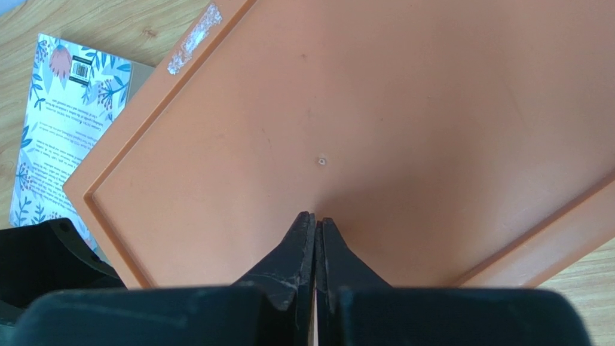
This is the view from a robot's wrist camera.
farther from lens, the surface at <106, 218> or the surface at <69, 169>: The surface at <69, 169>
the surface at <208, 271> distance to camera: 18 cm
3D dist the surface at <106, 218> to the surface at <208, 271>: 6 cm
the surface at <337, 223> compared to the surface at <526, 104>, nearer: The surface at <526, 104>
the surface at <453, 112> distance from lens: 13 cm
distance between the surface at <453, 112> and the surface at <526, 104>: 2 cm
camera-to-surface at <181, 75> distance: 17 cm
